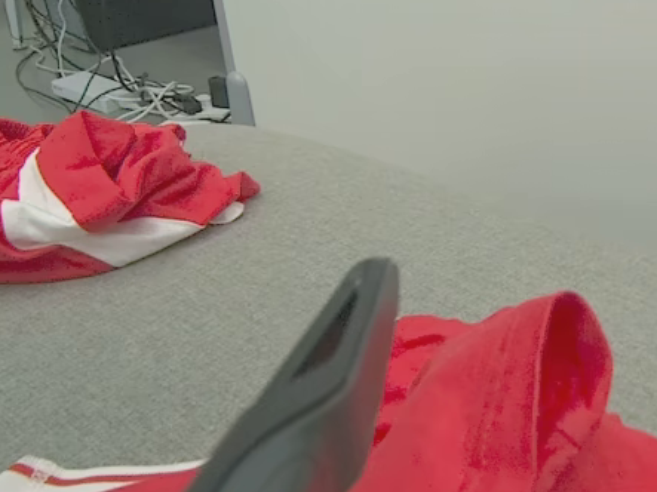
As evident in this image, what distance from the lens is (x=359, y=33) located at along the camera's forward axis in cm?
92.1

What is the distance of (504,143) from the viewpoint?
2.637 feet

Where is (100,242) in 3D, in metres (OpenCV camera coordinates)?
(-0.111, -0.002, 0.415)

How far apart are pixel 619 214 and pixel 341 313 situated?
683 mm

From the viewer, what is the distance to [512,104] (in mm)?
770

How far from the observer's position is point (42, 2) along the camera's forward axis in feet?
7.125

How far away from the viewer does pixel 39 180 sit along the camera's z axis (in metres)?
0.445

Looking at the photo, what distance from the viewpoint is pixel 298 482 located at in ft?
0.252

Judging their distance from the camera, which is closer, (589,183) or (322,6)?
(589,183)

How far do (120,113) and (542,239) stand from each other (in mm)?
1403

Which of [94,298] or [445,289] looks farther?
[94,298]

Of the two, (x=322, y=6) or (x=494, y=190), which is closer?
(x=494, y=190)

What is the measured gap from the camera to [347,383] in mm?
86

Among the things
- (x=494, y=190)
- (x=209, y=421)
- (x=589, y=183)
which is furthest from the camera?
(x=494, y=190)

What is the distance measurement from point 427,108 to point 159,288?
54.7 cm

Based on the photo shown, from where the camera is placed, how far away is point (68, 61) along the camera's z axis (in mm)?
2146

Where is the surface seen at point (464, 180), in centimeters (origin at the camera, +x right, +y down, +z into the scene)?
(16.0, -8.1, 87.4)

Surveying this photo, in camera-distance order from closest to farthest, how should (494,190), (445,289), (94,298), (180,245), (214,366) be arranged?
(214,366) → (445,289) → (94,298) → (180,245) → (494,190)

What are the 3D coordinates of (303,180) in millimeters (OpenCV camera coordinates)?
(-16, -46, 524)

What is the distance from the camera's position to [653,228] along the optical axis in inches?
26.91

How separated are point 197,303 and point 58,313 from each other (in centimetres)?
6.6

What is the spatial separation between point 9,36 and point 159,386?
2361 mm

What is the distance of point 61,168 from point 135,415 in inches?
6.94
